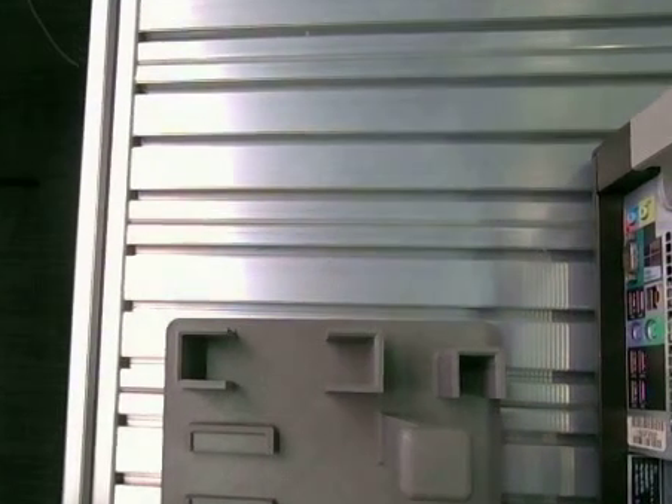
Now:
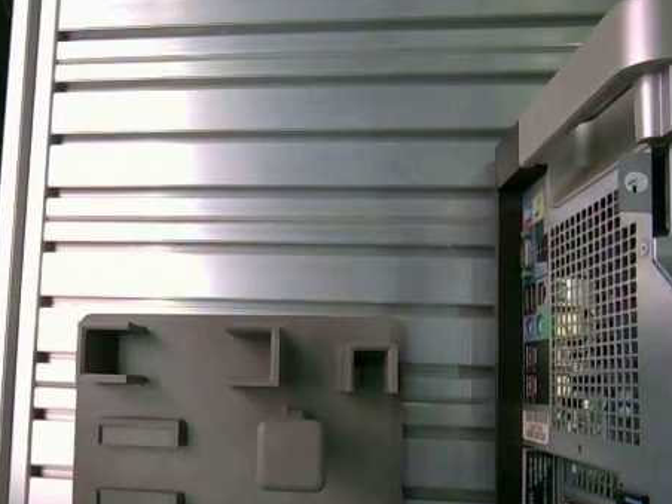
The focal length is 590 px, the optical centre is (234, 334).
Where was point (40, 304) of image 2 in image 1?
[124, 308]
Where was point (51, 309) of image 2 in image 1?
[132, 314]
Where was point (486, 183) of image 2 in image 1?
[584, 186]
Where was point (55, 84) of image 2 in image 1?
[136, 85]
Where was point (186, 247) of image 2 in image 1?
[272, 250]
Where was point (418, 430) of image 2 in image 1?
[514, 436]
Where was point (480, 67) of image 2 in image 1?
[573, 68]
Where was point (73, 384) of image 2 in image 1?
[160, 389]
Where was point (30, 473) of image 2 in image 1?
[114, 481]
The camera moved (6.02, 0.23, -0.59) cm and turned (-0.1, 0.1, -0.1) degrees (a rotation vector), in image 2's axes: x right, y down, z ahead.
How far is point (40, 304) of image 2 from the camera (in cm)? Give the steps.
Match in image 1: (124, 308)
Lens distortion: small
Without the rotation = (124, 308) rotated by (0.1, -0.1, 0.1) degrees = (123, 307)
Disparity in x = 123 - 40 = 83 px
Pixels from centre = 123 - 234 = -111 px
Depth = (focal length × move right - pixels from centre × move ahead) / disparity = (590 × 6.02 - (-111) × (-0.59)) / 83 = (3551.8 - 65.49) / 83 = 3486.31 / 83 = 42.0 cm
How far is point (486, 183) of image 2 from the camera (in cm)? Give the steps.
Match in image 1: (584, 186)
Lens distortion: small
Without the rotation = (584, 186) rotated by (0.1, -0.1, 0.1) degrees = (583, 186)
Disparity in x = 583 - 486 = 97 px
Pixels from centre = 583 - 234 = 349 px
Depth = (focal length × move right - pixels from centre × move ahead) / disparity = (590 × 6.02 - 349 × (-0.59)) / 97 = (3551.8 - (-205.91)) / 97 = 3757.71 / 97 = 38.7 cm
